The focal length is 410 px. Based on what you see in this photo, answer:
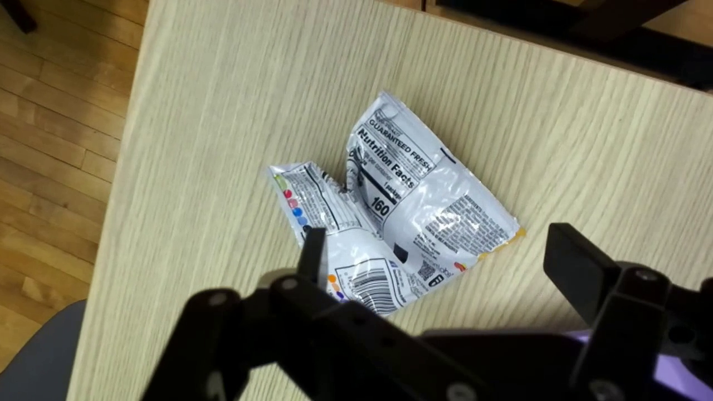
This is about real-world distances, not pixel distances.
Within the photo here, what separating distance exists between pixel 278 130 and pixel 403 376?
21.6 centimetres

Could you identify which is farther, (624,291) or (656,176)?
(656,176)

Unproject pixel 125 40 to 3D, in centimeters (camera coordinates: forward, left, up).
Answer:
(102.6, 59.4, 39.3)

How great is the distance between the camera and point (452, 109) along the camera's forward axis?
252 mm

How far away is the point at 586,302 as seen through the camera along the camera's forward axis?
0.131 m

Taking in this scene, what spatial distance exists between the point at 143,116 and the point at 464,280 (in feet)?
0.792

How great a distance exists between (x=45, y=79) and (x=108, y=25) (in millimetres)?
231

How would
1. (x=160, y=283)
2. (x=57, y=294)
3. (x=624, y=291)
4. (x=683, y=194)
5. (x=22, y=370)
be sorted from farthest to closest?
(x=57, y=294) → (x=22, y=370) → (x=160, y=283) → (x=683, y=194) → (x=624, y=291)

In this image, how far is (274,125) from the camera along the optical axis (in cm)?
26.6

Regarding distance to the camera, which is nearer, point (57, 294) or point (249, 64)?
point (249, 64)

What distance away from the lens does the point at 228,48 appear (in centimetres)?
26.4

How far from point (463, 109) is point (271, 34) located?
0.130 metres

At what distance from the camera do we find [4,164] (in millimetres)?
1114

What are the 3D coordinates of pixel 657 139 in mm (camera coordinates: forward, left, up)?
(240, -175, 33)

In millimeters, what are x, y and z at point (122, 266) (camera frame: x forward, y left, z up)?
(292, 171, -51)

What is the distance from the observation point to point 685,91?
234 mm

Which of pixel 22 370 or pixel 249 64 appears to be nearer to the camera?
pixel 249 64

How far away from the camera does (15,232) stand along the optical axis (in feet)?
3.728

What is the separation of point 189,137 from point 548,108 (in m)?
0.231

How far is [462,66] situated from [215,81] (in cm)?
15.9

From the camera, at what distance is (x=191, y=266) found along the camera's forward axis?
0.939ft

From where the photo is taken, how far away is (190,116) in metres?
0.272

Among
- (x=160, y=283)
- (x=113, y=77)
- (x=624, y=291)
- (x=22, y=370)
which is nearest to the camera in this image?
(x=624, y=291)
